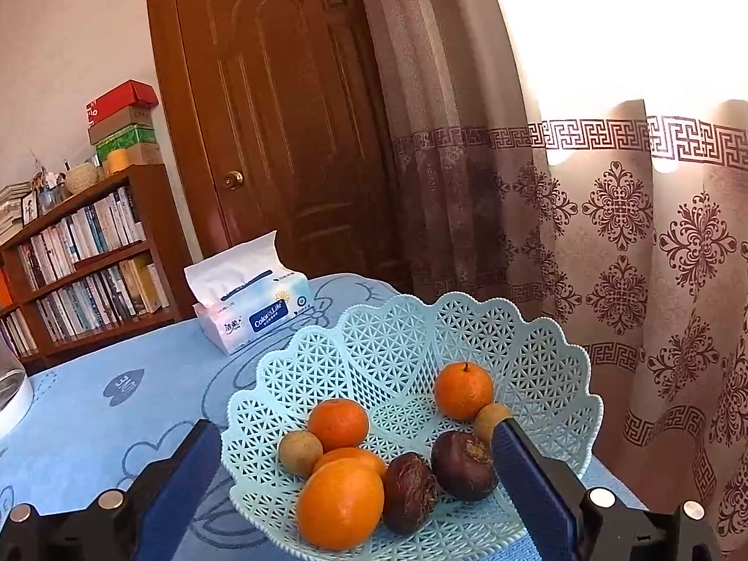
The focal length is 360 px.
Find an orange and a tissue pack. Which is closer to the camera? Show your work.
Orange: pixel (339, 509), depth ~ 14.0 cm
Tissue pack: pixel (243, 288), depth ~ 41.7 cm
Compare the depths: 14.0 < 41.7
Closer to the camera: orange
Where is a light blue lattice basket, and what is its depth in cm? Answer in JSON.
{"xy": [381, 357], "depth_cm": 28.8}
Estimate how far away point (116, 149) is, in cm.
93.0
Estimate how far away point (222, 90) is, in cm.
107.2
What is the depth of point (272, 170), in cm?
121.7
